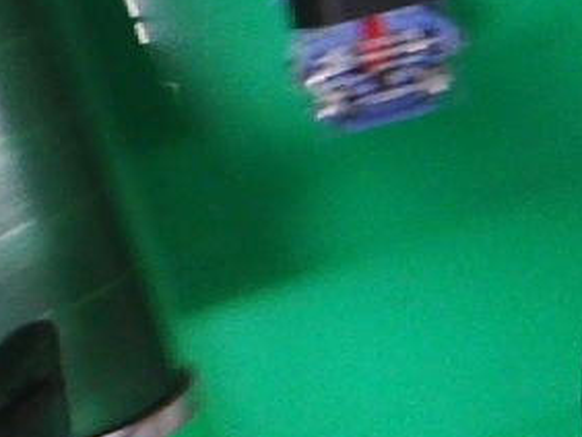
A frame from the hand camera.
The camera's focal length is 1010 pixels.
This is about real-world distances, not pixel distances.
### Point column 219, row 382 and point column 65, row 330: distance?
0.079 m

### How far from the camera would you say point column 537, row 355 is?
0.259 m

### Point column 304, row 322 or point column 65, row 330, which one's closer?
point column 65, row 330

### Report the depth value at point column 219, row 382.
0.256 m

